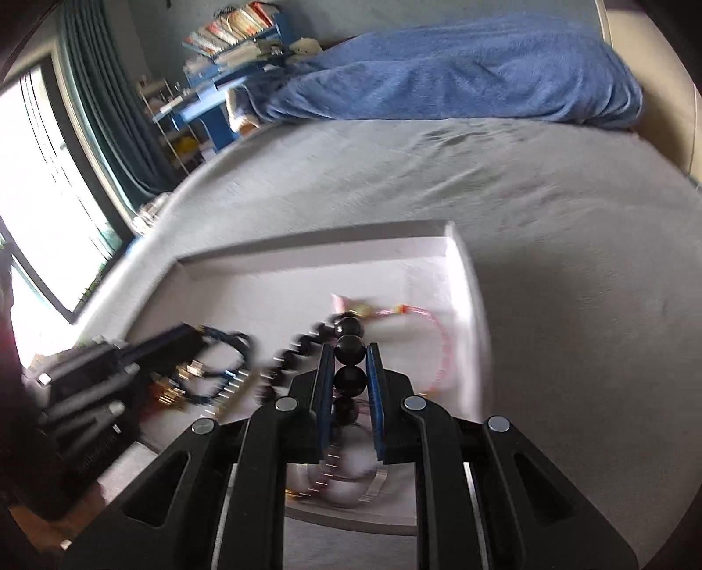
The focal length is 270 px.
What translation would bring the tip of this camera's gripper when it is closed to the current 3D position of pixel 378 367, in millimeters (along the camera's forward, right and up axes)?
(-29, 11, 6)

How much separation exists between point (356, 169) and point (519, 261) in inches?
11.19

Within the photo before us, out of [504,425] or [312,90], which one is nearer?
[504,425]

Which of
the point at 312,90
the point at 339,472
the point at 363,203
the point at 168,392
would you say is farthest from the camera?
the point at 312,90

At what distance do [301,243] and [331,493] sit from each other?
0.188 m

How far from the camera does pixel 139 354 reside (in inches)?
4.18

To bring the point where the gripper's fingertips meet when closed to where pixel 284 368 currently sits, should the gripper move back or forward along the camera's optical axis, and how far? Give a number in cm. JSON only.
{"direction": "forward", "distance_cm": 3.4}

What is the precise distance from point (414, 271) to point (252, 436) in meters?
0.170

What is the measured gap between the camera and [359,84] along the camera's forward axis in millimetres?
653

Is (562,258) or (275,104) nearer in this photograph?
(562,258)

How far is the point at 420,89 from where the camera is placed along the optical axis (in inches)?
22.91

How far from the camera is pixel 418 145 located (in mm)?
401

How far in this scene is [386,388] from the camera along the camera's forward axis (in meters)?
0.088

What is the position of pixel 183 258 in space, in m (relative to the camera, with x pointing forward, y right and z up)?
(0.265, -0.186, 0.034)

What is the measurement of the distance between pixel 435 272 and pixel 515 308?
0.067 m

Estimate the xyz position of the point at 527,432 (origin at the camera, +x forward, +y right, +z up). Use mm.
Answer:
(108, 98, -79)

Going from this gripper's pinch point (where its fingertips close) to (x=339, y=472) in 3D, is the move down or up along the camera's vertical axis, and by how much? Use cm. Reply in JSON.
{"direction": "down", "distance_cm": 6.3}

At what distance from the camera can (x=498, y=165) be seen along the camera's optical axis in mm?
311

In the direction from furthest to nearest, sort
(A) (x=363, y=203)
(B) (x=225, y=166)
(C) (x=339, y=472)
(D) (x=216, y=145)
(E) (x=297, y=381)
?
(D) (x=216, y=145) > (B) (x=225, y=166) > (A) (x=363, y=203) > (C) (x=339, y=472) > (E) (x=297, y=381)

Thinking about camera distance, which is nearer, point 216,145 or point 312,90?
point 312,90

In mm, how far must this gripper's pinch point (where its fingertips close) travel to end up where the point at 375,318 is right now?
61

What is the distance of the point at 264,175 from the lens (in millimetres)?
484

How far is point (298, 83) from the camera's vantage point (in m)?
0.705

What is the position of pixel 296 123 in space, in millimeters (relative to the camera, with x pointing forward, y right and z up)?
(770, -170, 548)

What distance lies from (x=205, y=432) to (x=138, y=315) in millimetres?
232

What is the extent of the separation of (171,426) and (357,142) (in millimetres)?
545

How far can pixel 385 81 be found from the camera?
0.618m
